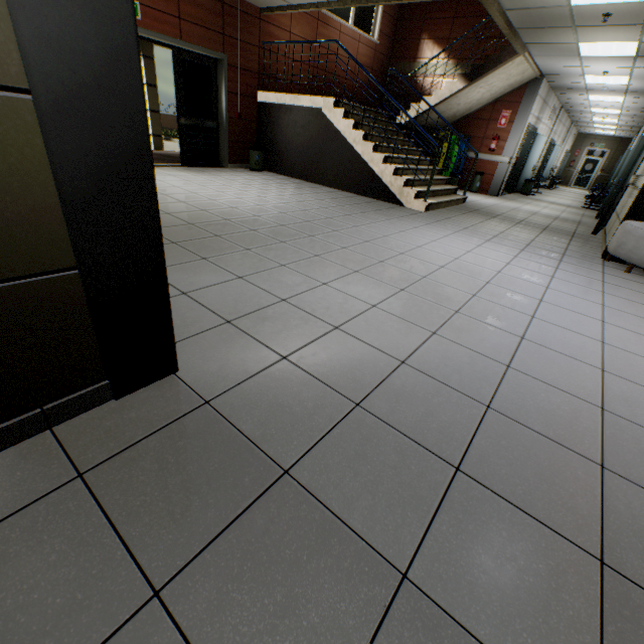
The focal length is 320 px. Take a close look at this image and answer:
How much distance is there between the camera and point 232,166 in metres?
8.30

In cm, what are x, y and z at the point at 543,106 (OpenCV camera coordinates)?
(749, -728, 1087)

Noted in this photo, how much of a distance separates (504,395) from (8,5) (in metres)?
2.35

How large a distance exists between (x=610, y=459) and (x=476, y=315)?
1338mm

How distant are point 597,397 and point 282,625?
2036 mm

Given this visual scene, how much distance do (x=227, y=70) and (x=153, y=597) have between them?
9.20 meters

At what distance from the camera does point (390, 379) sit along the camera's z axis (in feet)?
5.83

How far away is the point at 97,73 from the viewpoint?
3.04 feet

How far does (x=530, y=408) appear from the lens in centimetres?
173

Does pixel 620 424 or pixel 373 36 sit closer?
pixel 620 424

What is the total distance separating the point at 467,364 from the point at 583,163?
28951 mm

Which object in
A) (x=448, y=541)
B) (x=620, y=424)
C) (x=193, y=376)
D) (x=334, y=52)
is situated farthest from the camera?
(x=334, y=52)

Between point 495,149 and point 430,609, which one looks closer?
point 430,609

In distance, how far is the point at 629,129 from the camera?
55.0ft

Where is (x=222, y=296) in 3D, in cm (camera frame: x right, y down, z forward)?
(-72, -19, 235)

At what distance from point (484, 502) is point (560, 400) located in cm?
97

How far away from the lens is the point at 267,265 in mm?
2975

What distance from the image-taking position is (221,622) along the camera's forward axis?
84cm

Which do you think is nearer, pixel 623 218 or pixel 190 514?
pixel 190 514

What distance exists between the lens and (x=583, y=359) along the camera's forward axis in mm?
2244

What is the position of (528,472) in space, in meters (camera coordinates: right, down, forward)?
(0.88, 0.64, 1.37)

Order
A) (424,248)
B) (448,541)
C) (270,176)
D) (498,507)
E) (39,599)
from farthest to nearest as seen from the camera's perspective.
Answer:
1. (270,176)
2. (424,248)
3. (498,507)
4. (448,541)
5. (39,599)

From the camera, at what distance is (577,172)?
74.5 ft
